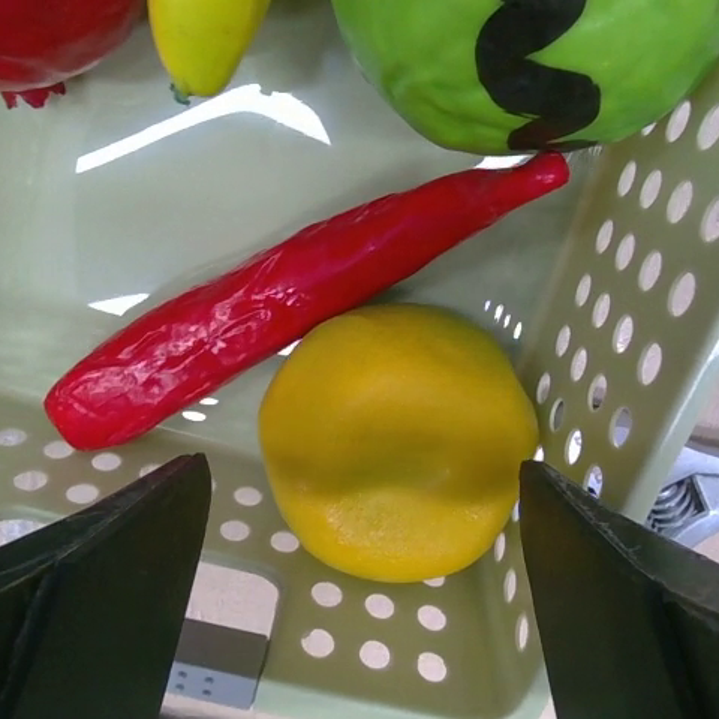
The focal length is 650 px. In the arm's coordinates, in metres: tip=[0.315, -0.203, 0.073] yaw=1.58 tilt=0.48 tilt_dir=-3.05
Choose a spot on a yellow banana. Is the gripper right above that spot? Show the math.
Yellow banana: pixel (202, 29)
Spot straight below the gripper: (365, 456)
Gap right in the image ≈ -0.031 m
Gap up in the image ≈ 0.091 m
Image right, in the arm's axes = (cos(yaw), sin(yaw)) = (cos(1.58), sin(1.58)) = (-0.009, 1.000)
Image up, in the arm's axes = (-sin(yaw), cos(yaw)) = (-1.000, -0.009)
Move = gap right * image right + gap up * image up = -0.031 * (-0.009, 1.000) + 0.091 * (-1.000, -0.009) = (-0.091, -0.032) m
Goal = tip + move = (0.315, -0.203) + (-0.091, -0.032) = (0.224, -0.235) m
Distance to move = sqrt((-0.091)^2 + (-0.032)^2) = 0.096 m
Lined up (within 0.02 m)? 0.096 >= 0.02, so no
